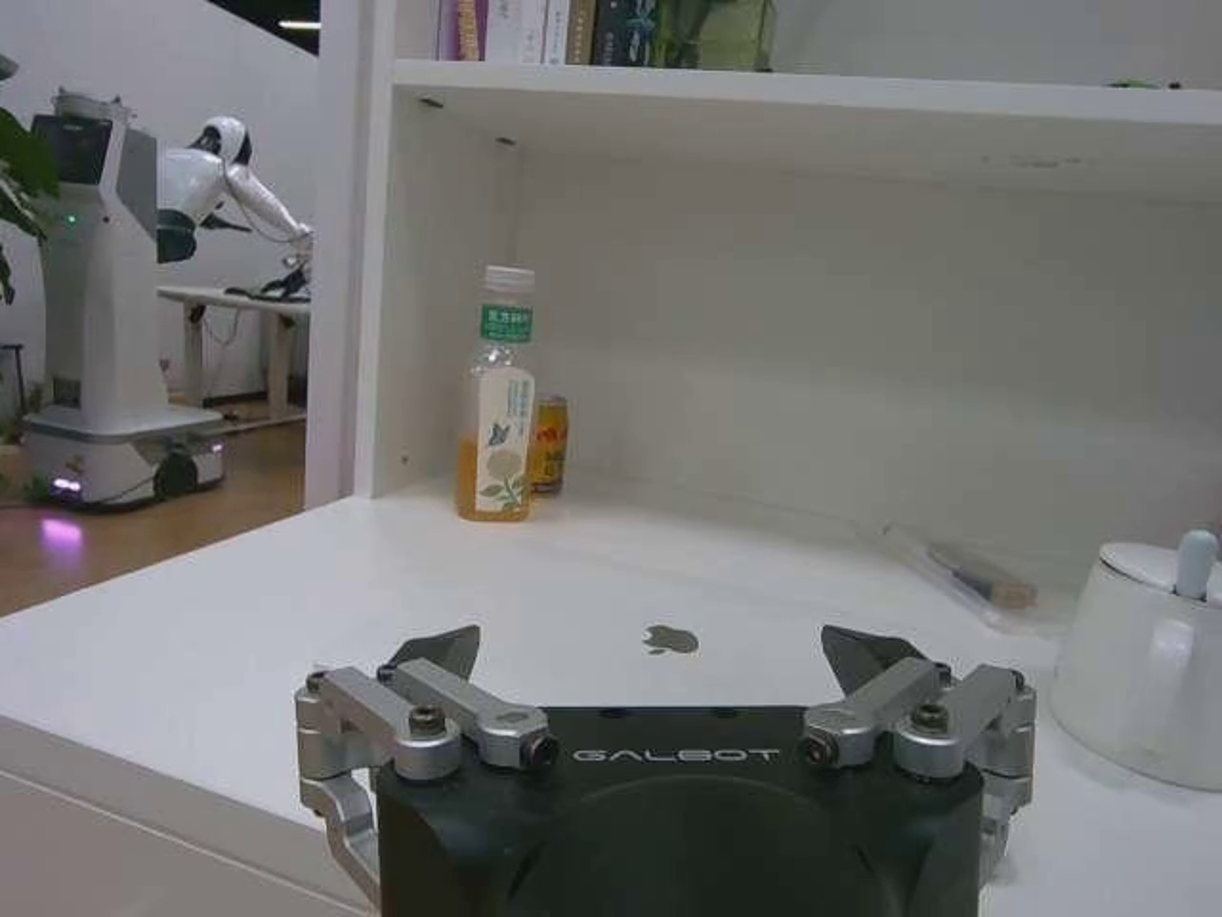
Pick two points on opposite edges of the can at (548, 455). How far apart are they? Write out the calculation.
Real size ≈ 9.3 cm
Edge pixels: (545, 494), (555, 395)
Apparent size = sqrt((555 - 545)^2 + (494 - 395)^2) = 100 px
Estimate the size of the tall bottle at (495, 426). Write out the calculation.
Real size ≈ 20.2 cm
Edge pixels: (491, 521), (503, 267)
Apparent size = sqrt((503 - 491)^2 + (521 - 267)^2) = 254 px
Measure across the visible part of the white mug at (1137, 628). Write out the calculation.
Real size ≈ 11.3 cm
Edge pixels: (1137, 545), (1137, 770)
Apparent size = 770 - 545 = 225 px
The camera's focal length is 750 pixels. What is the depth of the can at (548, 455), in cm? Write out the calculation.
Depth = focal length * real size / apparent size = 750 * 9.3 / 100 = 69.8 cm
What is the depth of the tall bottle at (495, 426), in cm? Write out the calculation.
Depth = focal length * real size / apparent size = 750 * 20.2 / 254 = 59.6 cm
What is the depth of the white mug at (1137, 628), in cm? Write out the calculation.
Depth = focal length * real size / apparent size = 750 * 11.3 / 225 = 37.7 cm
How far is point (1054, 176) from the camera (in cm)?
59.0
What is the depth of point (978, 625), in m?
0.524
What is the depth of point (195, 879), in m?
0.287
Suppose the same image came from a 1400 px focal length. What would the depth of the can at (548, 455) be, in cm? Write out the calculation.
Depth = focal length * real size / apparent size = 1400 * 9.3 / 100 = 130.2 cm
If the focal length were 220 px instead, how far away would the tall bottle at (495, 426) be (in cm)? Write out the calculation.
Depth = focal length * real size / apparent size = 220 * 20.2 / 254 = 17.5 cm
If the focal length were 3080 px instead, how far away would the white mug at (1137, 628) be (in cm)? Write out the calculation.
Depth = focal length * real size / apparent size = 3080 * 11.3 / 225 = 154.7 cm
